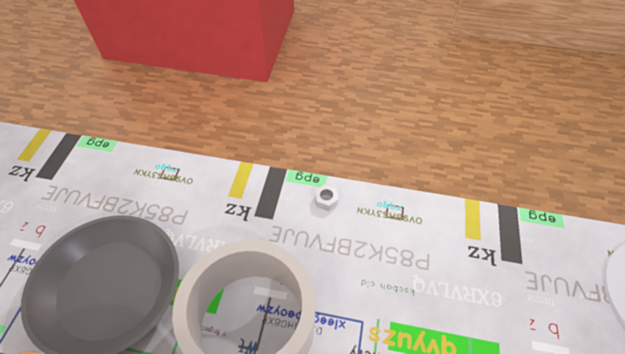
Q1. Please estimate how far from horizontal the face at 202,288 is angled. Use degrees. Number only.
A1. 90

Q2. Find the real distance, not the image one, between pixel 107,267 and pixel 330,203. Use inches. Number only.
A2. 7.5

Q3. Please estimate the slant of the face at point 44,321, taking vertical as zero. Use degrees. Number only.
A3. 45

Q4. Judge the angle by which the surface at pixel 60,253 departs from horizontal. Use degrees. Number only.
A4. 47

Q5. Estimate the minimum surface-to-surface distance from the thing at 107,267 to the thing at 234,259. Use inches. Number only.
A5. 0.5

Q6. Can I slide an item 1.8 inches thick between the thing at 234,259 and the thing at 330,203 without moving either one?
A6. Yes

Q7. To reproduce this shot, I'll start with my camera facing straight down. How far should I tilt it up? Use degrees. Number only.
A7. 35

